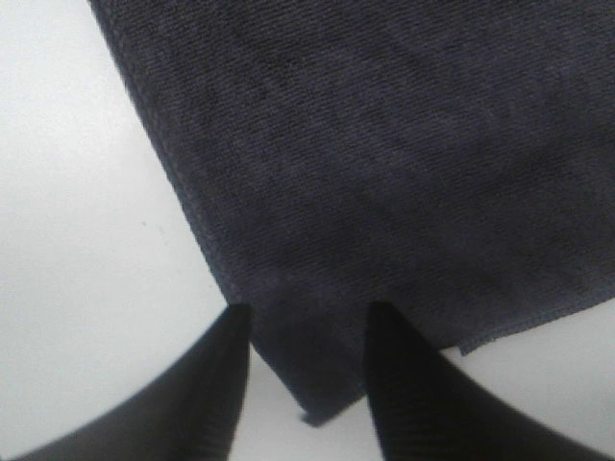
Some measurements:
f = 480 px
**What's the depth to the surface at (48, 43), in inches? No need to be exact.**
~5 inches

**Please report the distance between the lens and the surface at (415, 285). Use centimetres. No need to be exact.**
~15 centimetres

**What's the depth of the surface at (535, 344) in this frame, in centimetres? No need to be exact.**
~15 centimetres

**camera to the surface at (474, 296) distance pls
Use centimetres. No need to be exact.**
~15 centimetres

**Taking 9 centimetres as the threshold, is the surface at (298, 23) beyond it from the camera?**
Yes

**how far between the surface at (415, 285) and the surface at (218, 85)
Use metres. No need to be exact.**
~0.08 metres

